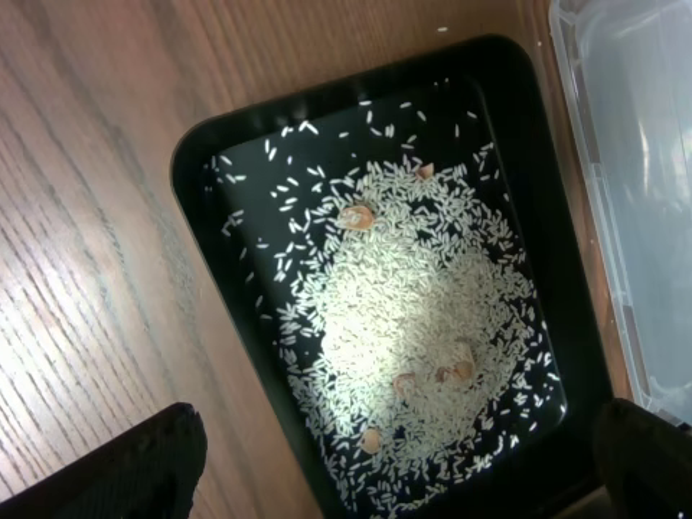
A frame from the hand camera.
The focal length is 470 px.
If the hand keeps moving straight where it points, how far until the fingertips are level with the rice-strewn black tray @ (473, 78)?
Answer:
About 8.8 inches
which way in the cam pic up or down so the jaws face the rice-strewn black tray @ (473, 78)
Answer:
Up
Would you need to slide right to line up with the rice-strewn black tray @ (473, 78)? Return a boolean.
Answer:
True
